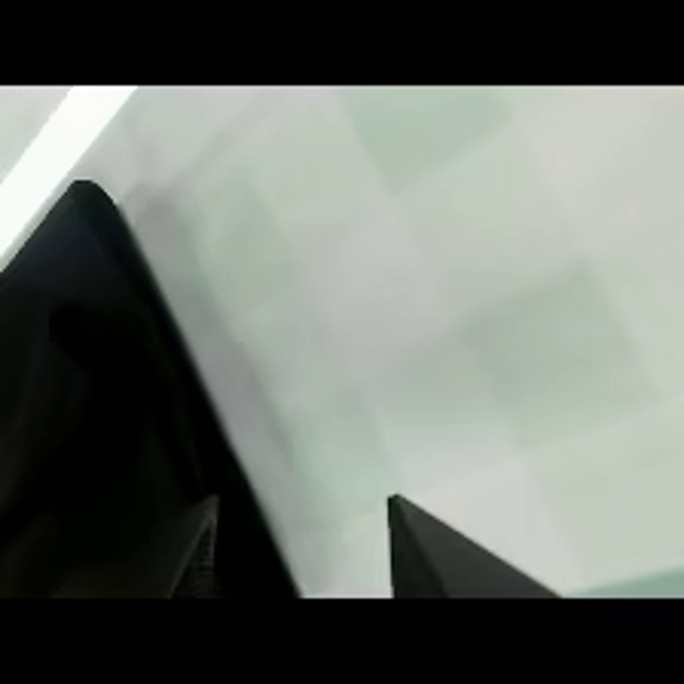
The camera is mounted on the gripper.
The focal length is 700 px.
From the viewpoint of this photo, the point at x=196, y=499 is 0.273 metres away.
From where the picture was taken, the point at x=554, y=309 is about 0.189 metres away.
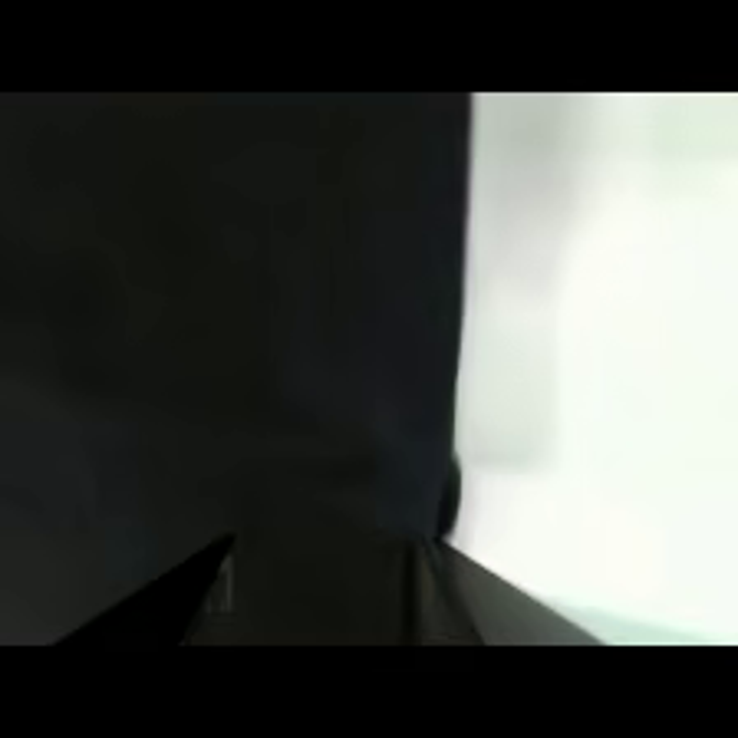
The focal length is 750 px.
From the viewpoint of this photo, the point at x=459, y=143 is 0.158 metres away.
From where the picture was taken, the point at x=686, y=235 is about 0.148 metres away.
